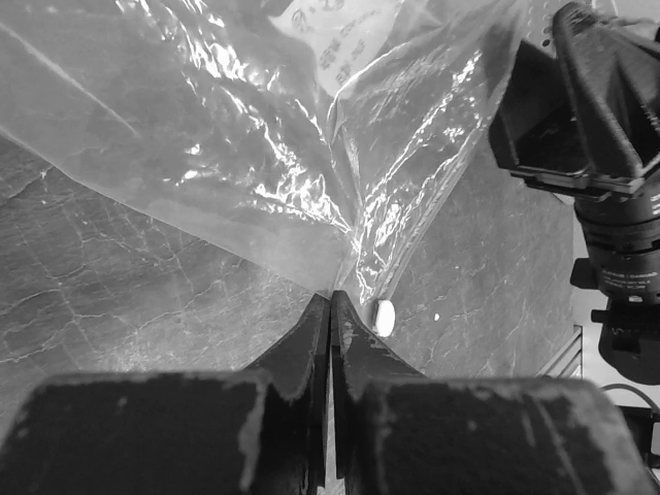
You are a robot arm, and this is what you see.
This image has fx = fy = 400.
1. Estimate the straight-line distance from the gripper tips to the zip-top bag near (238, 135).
~10.3 centimetres.
